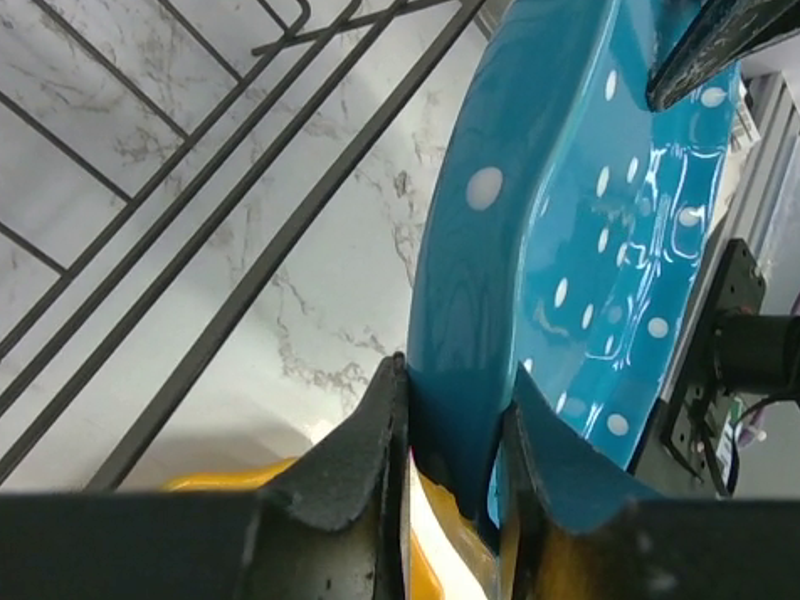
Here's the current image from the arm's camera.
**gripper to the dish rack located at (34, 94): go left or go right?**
left

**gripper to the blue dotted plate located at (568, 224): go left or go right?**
right

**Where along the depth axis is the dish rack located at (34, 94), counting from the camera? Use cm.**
21

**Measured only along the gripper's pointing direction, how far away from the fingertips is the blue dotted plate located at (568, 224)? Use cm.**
6

